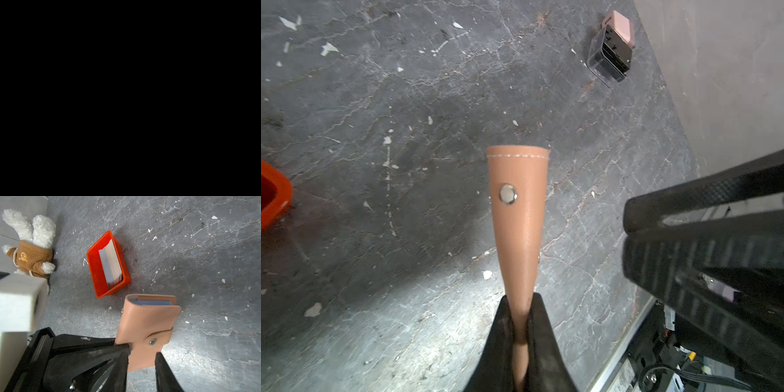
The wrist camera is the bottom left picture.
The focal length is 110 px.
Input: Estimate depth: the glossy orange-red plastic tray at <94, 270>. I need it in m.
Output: 0.289 m from the camera.
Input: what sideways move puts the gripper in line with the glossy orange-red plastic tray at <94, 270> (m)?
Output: Around 0.120 m left.
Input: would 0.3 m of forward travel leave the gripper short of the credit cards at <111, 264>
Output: no
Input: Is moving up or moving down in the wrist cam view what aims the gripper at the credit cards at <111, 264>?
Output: Direction: up.
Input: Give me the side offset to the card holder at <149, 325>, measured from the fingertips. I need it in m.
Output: 0.010 m right or so.
